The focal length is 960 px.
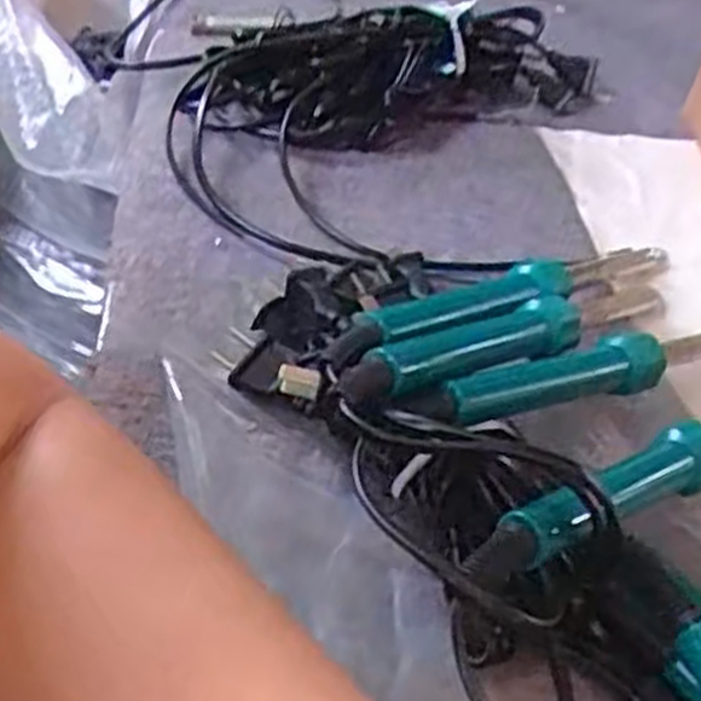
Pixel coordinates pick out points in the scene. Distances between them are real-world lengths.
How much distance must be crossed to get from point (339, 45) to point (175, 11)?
16.6 cm

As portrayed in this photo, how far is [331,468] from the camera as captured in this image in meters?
0.361

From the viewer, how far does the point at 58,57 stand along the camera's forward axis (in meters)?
0.573

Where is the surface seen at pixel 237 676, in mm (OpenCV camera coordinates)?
(-28, 80, 234)

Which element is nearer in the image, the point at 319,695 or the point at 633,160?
the point at 319,695

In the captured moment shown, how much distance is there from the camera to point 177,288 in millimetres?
436

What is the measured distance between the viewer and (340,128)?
529 millimetres

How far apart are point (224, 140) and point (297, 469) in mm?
231

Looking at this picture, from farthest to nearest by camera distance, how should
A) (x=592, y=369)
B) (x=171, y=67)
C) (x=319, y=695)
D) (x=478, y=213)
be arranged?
(x=171, y=67) → (x=478, y=213) → (x=592, y=369) → (x=319, y=695)

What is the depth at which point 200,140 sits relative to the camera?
503 mm

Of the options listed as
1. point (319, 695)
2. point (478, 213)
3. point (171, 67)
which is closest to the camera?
point (319, 695)

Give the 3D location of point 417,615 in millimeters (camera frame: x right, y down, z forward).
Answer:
(23, 90, 325)

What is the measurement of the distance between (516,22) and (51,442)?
1.284 ft

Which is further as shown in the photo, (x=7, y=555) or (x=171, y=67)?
(x=171, y=67)

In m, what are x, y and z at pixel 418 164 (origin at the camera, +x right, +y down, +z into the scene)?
(0.037, -0.102, 0.529)

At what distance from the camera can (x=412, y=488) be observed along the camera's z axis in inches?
12.97

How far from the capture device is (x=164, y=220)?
47.6 centimetres

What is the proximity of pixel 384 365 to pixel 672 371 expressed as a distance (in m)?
0.163

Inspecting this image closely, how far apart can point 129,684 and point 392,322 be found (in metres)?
0.162

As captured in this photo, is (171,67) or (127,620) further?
(171,67)

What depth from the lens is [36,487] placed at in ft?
0.845

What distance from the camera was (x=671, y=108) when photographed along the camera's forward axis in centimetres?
61.8

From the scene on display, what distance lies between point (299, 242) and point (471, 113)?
17.0cm
